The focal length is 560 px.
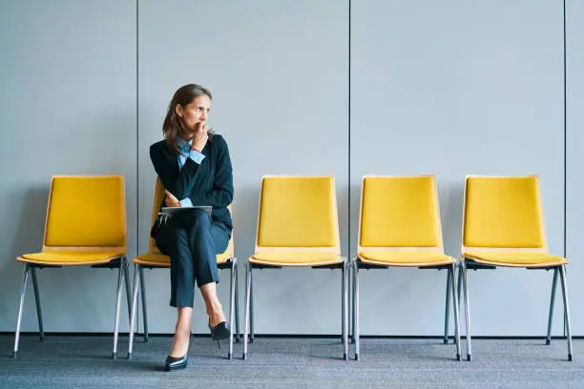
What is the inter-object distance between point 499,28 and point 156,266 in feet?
8.33

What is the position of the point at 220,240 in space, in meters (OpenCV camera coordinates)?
(-0.39, 0.25, 3.04)

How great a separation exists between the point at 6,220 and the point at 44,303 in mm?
594

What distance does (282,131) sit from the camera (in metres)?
3.57

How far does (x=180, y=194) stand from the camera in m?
3.10

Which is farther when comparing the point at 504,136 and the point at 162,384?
the point at 504,136

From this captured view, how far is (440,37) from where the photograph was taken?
3.54m

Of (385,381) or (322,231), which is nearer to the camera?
(385,381)

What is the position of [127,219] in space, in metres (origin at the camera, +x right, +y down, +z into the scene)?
(-1.06, 0.16, 3.63)

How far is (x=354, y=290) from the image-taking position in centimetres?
320

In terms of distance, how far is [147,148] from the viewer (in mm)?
3611

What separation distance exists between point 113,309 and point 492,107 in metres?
2.74

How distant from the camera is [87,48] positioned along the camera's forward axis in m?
3.62

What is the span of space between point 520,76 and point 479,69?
26cm

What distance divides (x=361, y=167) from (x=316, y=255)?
2.40ft

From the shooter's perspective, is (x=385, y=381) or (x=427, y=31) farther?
(x=427, y=31)

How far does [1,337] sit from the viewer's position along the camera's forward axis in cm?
353

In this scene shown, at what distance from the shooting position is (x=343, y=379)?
262 centimetres

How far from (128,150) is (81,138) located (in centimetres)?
31

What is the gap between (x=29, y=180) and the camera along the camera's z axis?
3.64 m

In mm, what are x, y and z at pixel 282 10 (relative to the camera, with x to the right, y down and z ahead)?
(-58, -1176, 3574)
